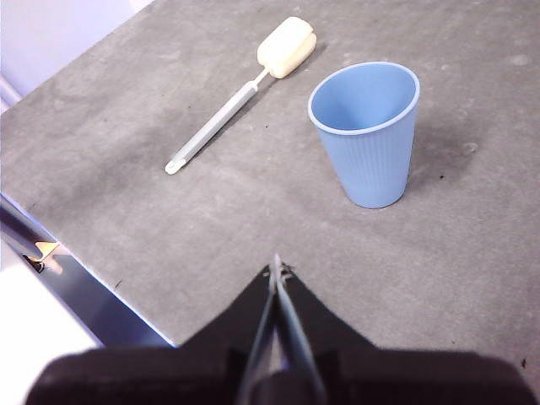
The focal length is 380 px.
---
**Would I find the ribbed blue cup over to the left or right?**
right

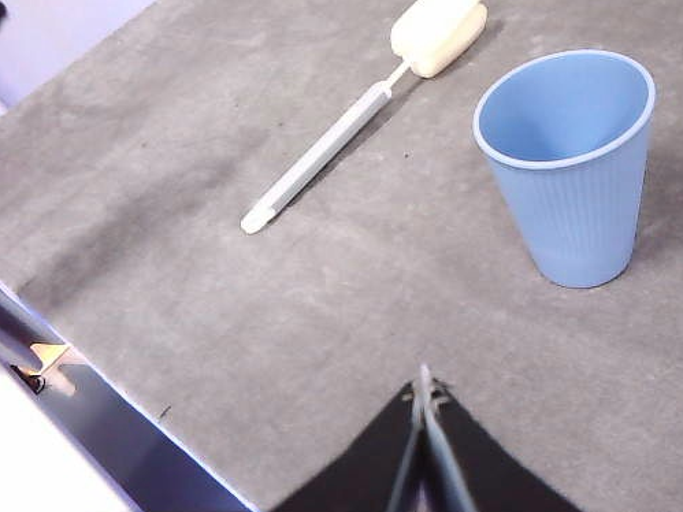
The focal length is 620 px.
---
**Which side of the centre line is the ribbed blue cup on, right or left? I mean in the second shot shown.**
right

